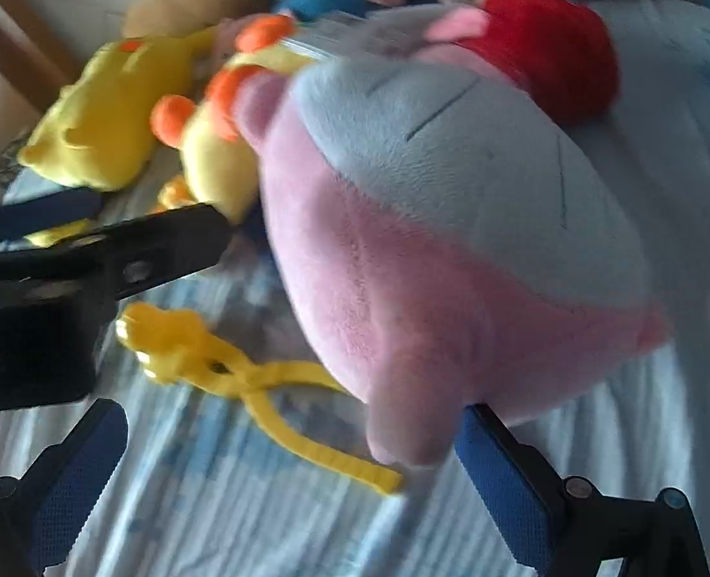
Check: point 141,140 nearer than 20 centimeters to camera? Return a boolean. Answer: false
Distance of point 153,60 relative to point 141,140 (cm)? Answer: 8.8
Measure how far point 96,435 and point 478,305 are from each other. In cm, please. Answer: 10.7
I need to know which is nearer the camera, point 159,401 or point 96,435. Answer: point 96,435
